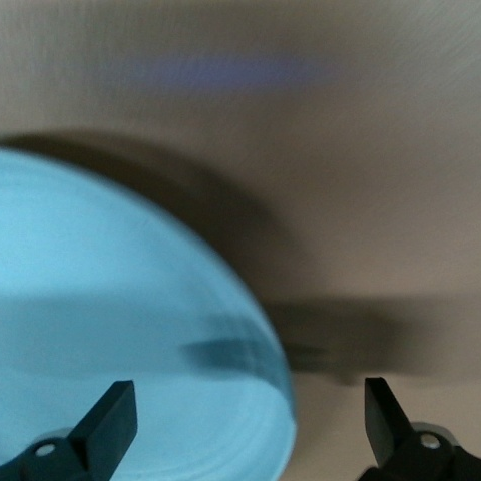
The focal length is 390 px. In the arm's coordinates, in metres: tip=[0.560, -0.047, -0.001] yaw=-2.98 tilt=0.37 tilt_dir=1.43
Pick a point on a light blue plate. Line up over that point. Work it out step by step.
Light blue plate: pixel (86, 290)
Where the gripper would land: (252, 379)
Gap right in the picture ≈ -0.068 m
Gap up in the picture ≈ 0.039 m
Picture right, in the arm's axes = (cos(yaw), sin(yaw)) = (cos(-2.98), sin(-2.98)) = (-0.987, -0.161)
Picture up, in the arm's axes = (-sin(yaw), cos(yaw)) = (0.161, -0.987)
Move = gap right × picture right + gap up × picture up = -0.068 × (-0.987, -0.161) + 0.039 × (0.161, -0.987) = (0.073, -0.028) m
Target = tip + move = (0.560, -0.047) + (0.073, -0.028) = (0.633, -0.075) m
Length of the move = √(0.073² + (-0.028)²) = 0.078 m
Lined up to begin with (within 0.02 m)? 0.078 ≥ 0.02, so no
